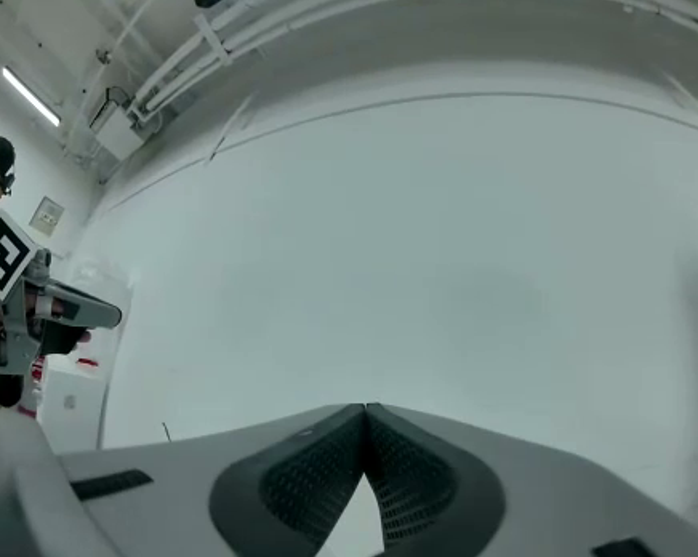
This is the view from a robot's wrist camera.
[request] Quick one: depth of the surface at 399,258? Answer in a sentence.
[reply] I'd say 55.1 centimeters.
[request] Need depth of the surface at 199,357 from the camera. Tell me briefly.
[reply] Roughly 66.0 centimeters from the viewpoint.
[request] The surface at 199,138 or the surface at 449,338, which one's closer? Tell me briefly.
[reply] The surface at 449,338.
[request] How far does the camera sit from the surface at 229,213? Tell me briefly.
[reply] Looks like 93.6 centimeters.
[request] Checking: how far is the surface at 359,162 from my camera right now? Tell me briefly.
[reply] Looks like 77.1 centimeters.
